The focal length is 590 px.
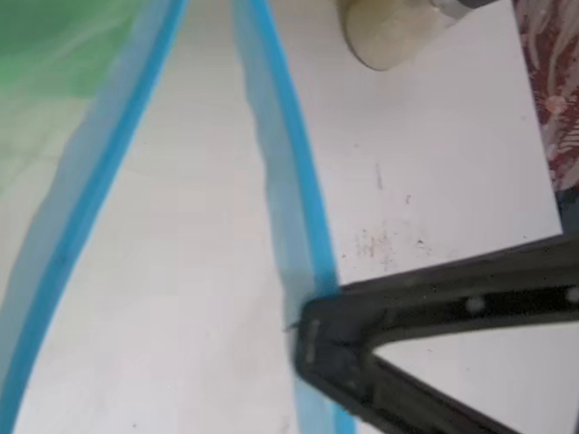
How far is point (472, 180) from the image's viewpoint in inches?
22.20

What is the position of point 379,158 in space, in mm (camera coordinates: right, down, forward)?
(66, -43, 503)

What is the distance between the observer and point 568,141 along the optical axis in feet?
2.308

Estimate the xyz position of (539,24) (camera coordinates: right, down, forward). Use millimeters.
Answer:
(259, -193, 717)

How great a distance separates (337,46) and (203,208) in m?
0.183

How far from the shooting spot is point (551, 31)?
0.708 metres

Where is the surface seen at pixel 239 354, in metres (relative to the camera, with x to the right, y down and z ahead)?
(-0.037, 0.088, 0.394)

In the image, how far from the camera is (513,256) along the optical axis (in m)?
0.119

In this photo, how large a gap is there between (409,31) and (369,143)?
0.272 ft

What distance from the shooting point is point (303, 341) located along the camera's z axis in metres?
0.120

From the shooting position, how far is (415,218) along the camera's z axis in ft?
1.689

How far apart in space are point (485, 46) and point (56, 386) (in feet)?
1.608

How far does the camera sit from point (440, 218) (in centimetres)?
53.3

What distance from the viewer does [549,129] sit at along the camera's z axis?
0.717 meters

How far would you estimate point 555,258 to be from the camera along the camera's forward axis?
0.115 meters
